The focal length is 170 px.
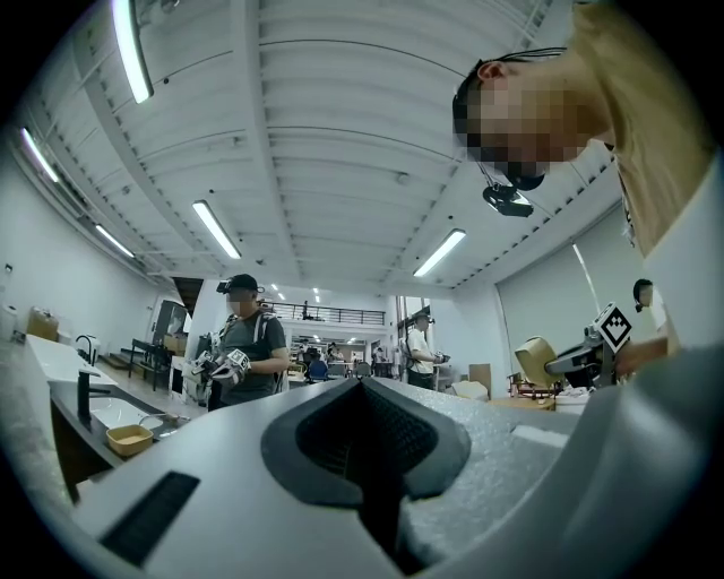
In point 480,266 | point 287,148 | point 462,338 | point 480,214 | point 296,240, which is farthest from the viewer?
point 462,338

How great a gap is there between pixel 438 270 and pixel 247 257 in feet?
13.081

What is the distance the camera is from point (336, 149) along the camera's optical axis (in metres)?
1.385

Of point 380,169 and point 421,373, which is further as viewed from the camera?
point 421,373

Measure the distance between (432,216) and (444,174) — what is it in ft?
1.882

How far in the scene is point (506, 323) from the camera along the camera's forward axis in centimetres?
294.5

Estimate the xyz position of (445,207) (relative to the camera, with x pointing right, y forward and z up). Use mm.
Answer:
(1044, 1936, 1051)

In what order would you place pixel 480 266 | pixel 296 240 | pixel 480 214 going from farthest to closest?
pixel 480 266 → pixel 296 240 → pixel 480 214

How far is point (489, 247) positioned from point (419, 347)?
2270 mm

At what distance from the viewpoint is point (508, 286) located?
9.714ft

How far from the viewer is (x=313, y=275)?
3.782 meters

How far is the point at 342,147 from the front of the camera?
1.364 meters

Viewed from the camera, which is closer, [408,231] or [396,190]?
[396,190]

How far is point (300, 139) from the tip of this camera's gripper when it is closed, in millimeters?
1967

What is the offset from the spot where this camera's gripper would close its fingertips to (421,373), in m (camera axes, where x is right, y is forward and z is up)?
(0.755, 1.936, -1.043)

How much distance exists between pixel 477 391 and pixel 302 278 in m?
4.634

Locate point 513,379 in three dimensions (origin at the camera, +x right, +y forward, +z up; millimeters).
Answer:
(2697, 2287, -1612)

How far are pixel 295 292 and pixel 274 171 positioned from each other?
3.713 metres

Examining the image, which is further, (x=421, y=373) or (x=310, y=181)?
(x=421, y=373)

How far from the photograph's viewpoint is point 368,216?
221.8cm

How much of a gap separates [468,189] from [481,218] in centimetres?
62.5

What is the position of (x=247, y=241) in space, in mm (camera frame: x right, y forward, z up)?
(-2026, 2616, 854)

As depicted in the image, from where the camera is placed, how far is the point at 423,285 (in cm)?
422.1

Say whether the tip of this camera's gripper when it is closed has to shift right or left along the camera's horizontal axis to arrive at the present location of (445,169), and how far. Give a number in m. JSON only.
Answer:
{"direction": "right", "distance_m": 0.869}

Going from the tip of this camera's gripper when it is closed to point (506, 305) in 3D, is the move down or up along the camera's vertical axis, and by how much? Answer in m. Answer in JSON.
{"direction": "down", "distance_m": 0.282}

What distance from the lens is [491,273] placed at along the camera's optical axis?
3.166 m

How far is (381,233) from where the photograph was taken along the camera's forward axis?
251.9 cm
